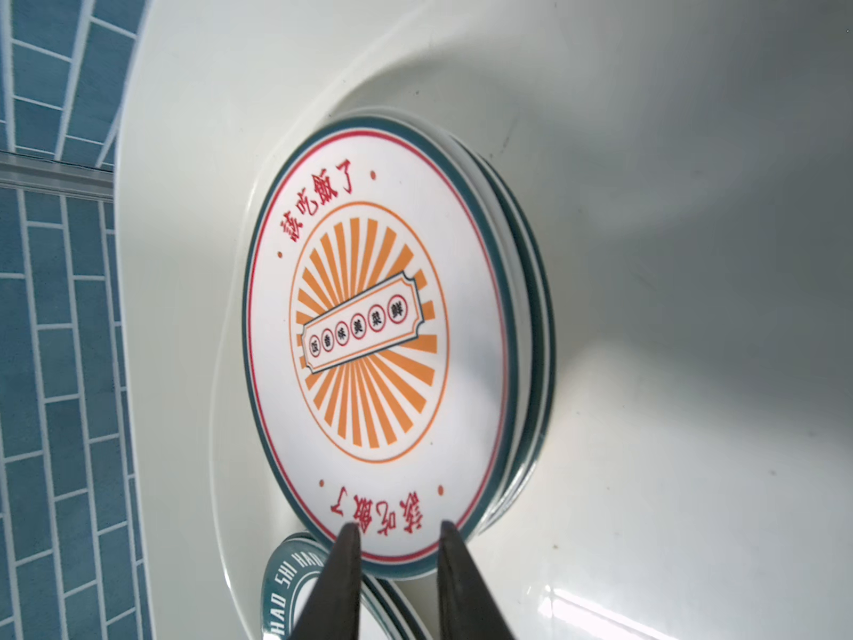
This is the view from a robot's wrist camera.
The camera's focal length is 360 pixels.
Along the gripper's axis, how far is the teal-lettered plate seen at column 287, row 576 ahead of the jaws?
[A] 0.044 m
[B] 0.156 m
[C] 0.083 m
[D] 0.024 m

C

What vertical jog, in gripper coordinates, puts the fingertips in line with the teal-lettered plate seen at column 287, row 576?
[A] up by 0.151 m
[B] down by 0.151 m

B

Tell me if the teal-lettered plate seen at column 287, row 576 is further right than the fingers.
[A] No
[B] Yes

A

